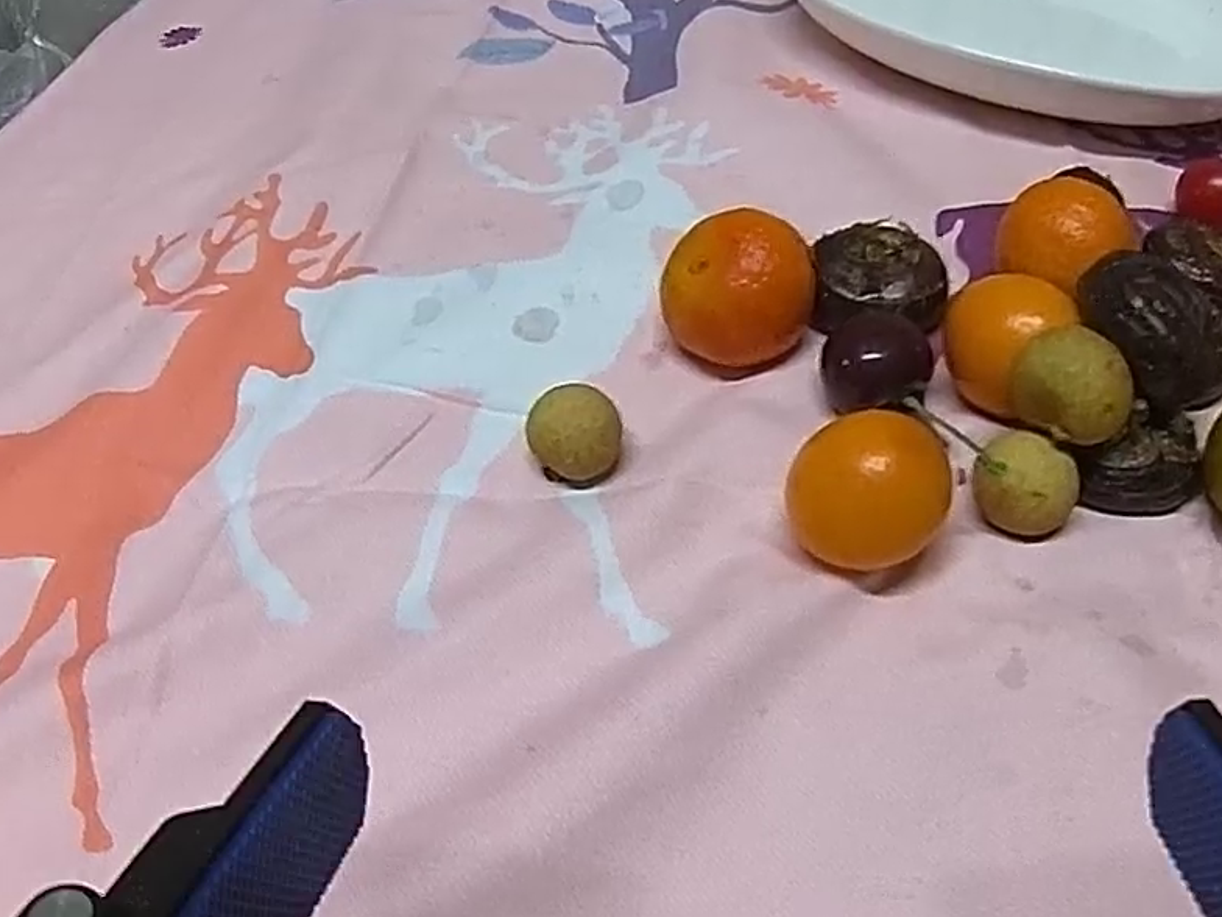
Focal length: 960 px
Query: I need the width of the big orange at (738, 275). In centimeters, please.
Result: around 4.1 cm
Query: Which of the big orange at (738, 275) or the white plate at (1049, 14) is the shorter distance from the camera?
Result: the big orange
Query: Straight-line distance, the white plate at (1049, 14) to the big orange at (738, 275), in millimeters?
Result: around 306 mm
